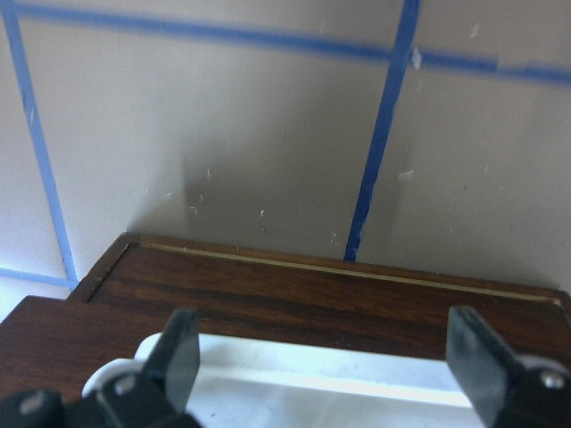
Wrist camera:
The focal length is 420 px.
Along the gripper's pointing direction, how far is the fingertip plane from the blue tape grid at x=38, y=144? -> 168 mm
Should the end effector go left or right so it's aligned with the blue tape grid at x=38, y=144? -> left
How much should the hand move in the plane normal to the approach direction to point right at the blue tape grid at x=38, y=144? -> 209 mm to the left / 56 mm up
